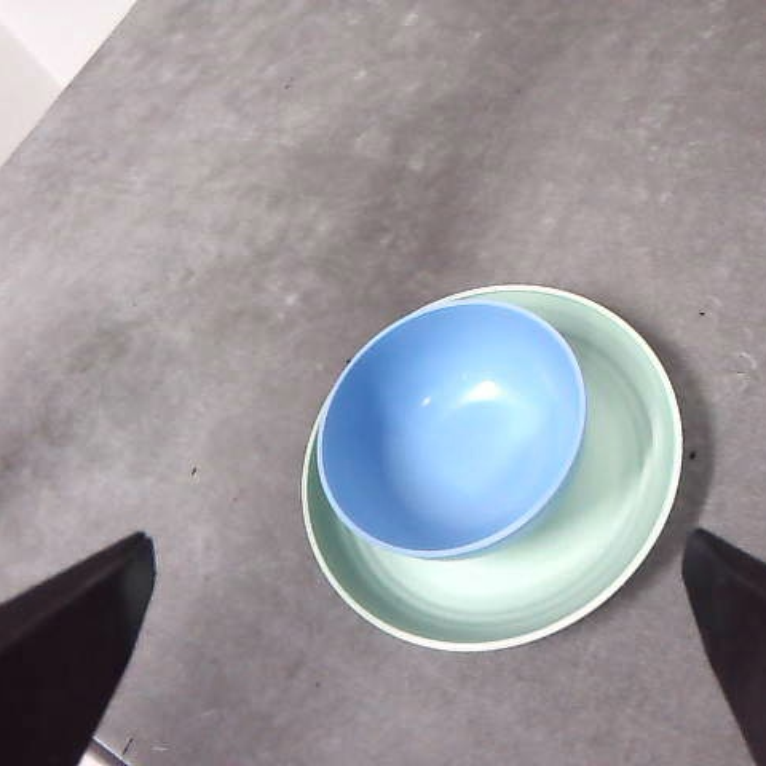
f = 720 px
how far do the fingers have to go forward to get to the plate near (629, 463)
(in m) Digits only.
0.215
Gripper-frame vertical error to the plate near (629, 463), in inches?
down by 3.8
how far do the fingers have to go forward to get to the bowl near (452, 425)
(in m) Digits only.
0.265
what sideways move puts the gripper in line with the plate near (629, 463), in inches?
right by 4.1
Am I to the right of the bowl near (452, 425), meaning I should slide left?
No.
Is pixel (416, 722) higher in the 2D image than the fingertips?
No.
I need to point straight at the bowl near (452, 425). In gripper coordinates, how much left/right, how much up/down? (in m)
right by 0.019, down by 0.098
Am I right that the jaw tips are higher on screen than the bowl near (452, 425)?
No.
